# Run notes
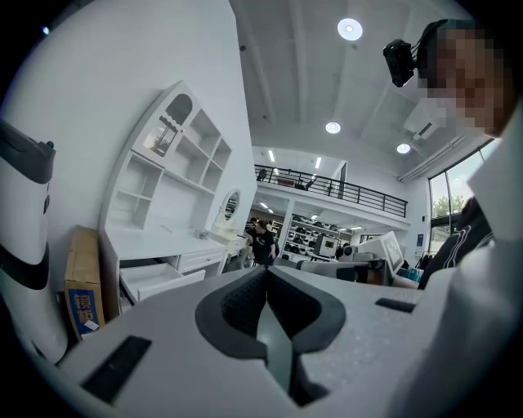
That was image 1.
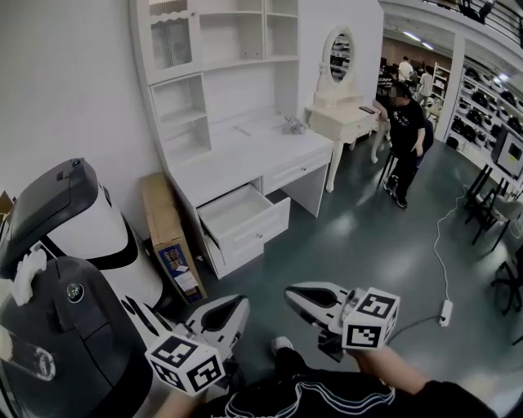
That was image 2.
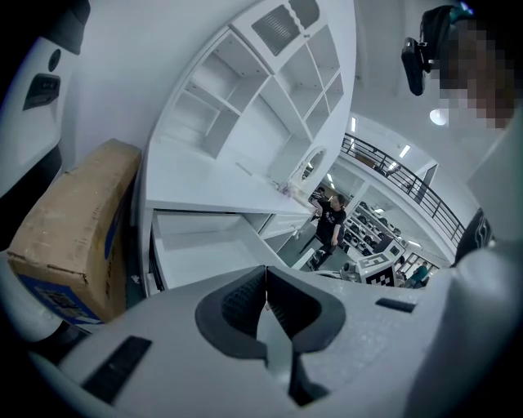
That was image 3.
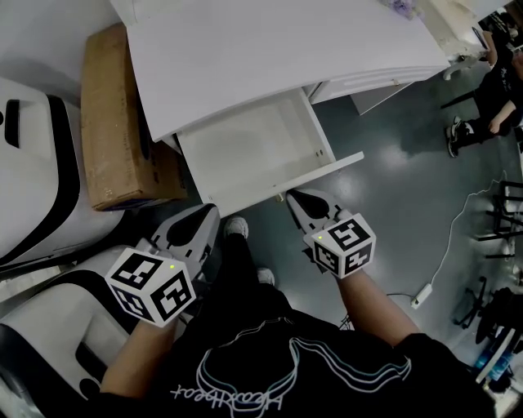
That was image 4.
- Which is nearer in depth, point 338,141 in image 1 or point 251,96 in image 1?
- point 251,96 in image 1
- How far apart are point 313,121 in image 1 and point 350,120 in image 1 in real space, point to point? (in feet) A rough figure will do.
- 5 feet
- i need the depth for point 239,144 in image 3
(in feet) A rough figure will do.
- 3 feet
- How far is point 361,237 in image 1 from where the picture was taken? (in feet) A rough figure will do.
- 18 feet
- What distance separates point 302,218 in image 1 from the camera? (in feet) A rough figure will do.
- 16 feet
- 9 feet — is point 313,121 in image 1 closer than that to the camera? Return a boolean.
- false
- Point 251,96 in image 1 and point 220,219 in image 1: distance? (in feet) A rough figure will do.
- 17 feet
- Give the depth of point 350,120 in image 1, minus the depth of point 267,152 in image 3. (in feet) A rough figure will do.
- 9 feet
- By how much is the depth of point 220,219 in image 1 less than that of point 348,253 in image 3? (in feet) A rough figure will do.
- 5 feet
